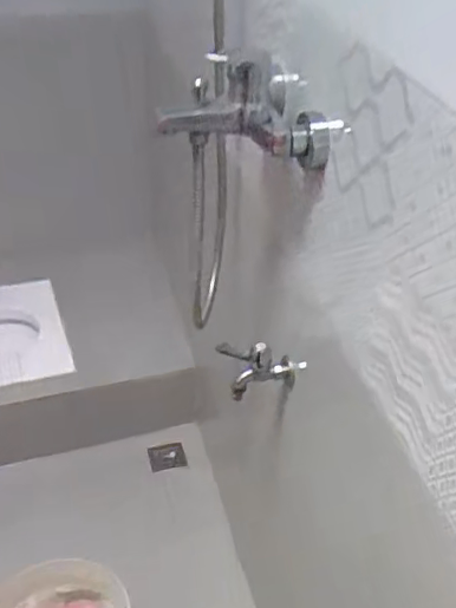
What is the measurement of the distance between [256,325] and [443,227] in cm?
71.7

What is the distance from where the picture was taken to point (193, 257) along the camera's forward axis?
1269 millimetres

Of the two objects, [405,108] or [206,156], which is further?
[206,156]

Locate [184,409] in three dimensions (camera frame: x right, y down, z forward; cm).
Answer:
(-10.9, 26.6, 168.6)

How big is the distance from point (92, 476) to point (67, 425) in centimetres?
13.9

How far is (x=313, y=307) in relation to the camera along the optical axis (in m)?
1.06

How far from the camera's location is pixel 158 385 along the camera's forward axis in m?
1.65

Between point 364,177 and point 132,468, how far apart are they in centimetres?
118.3

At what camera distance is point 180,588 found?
1.42 m

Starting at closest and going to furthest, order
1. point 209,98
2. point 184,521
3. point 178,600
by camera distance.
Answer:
point 209,98 < point 178,600 < point 184,521

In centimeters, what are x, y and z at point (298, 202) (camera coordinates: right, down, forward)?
(8.8, -12.6, 85.4)

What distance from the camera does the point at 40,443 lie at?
1.64 meters

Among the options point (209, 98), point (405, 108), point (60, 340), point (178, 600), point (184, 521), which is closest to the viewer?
point (405, 108)

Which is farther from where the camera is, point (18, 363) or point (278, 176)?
point (18, 363)

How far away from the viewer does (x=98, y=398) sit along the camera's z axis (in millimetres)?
1644

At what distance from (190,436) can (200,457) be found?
0.06 metres

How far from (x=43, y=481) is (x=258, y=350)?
90.4cm

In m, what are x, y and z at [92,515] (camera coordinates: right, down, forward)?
(-0.317, 0.495, 1.553)

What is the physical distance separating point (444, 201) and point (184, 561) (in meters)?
1.20

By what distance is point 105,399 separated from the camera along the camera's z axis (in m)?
1.65

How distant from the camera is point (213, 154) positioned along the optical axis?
855 mm

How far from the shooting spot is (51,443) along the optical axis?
164.0cm

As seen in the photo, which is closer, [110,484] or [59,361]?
[110,484]
